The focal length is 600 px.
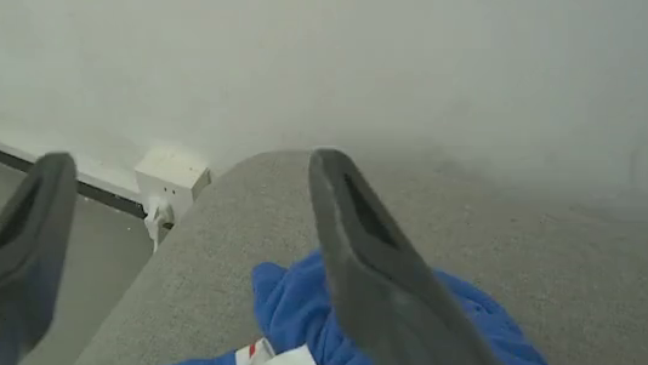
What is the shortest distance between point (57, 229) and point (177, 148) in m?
0.709

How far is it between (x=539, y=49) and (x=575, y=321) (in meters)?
0.218

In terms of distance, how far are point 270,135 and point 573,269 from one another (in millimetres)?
360

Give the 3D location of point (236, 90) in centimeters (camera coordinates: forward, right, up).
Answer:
(65.7, -9.7, 10.1)

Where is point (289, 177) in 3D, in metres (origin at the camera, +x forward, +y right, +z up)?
(0.487, -0.028, 0.004)

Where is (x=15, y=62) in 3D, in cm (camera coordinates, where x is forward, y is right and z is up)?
(77.4, -43.1, 16.3)

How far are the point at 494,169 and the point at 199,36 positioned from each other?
0.320 m

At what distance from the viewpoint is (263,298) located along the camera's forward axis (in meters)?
0.373

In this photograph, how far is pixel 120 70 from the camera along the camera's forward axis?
704 mm

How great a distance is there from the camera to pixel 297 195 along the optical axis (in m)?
0.467

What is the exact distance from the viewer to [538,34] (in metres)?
0.491

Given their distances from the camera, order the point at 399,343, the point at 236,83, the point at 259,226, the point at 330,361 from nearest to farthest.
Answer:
the point at 399,343 < the point at 330,361 < the point at 259,226 < the point at 236,83

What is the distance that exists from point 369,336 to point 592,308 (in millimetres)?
349

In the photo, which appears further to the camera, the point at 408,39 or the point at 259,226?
the point at 408,39

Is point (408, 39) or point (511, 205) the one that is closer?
point (511, 205)

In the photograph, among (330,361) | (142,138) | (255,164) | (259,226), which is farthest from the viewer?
(142,138)

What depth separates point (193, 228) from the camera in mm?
461

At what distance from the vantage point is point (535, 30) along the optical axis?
0.490 meters

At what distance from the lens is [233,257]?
0.429 meters

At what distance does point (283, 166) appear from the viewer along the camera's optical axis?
499mm

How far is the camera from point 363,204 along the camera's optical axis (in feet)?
0.313

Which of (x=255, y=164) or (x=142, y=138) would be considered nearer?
(x=255, y=164)

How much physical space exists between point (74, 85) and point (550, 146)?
57.0cm
